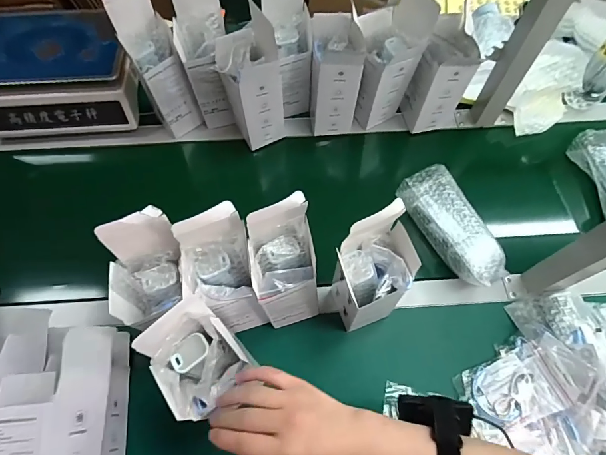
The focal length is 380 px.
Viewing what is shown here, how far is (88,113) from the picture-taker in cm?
68.8

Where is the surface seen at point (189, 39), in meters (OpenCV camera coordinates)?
(-0.181, -0.299, 0.599)

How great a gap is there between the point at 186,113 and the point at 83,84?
0.181 metres

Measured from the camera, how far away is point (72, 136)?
745 mm

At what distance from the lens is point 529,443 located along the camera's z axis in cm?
47.8

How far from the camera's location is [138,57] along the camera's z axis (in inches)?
23.50

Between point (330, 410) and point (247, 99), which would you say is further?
point (247, 99)

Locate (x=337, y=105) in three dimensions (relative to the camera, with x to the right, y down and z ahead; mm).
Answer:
(62, -215, 662)

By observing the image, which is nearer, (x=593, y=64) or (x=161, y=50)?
(x=161, y=50)

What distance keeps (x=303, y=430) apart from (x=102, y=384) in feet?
0.867

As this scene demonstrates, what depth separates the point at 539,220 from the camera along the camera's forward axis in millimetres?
767

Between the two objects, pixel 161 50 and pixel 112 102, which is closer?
pixel 161 50

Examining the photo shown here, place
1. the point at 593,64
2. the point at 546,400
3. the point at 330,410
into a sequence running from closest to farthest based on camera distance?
the point at 330,410
the point at 546,400
the point at 593,64

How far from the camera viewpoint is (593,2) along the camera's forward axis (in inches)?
31.78

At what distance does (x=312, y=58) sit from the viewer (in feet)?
1.999

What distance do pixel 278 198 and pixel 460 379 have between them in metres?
0.556

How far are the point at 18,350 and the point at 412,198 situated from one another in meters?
0.589

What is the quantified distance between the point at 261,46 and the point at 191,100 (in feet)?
0.626

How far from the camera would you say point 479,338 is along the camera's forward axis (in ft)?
1.848

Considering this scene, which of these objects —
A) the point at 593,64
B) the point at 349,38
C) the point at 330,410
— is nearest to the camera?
the point at 330,410

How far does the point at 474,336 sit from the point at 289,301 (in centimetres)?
30.1

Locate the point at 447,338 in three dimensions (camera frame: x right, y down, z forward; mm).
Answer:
(218, 168, 567)

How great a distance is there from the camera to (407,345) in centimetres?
56.3
